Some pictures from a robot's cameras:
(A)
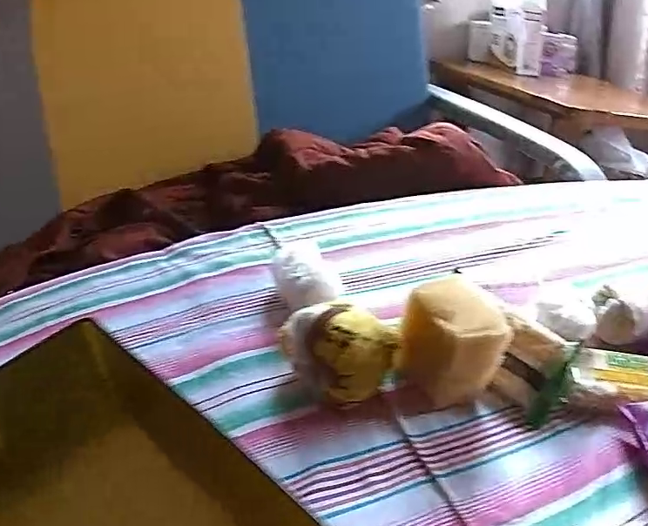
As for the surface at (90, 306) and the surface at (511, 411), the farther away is the surface at (90, 306).
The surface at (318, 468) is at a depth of 26.3 centimetres.
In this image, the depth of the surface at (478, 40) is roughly 137.4 centimetres.
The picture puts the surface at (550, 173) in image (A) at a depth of 82.7 centimetres.
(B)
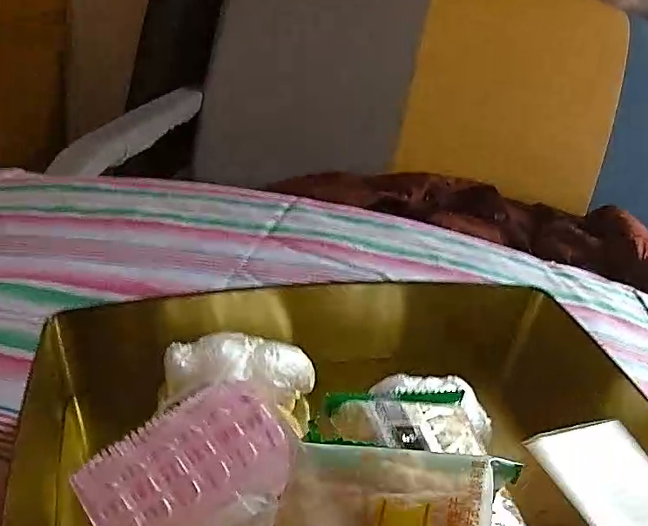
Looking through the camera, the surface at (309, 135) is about 98.2 centimetres away.
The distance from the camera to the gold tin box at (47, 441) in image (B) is 19.1 centimetres.
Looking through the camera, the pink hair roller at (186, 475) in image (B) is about 13.5 centimetres away.
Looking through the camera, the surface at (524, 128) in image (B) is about 91.7 centimetres away.
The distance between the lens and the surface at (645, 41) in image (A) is 133.3 centimetres.
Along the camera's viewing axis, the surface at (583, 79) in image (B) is 88.4 centimetres out.
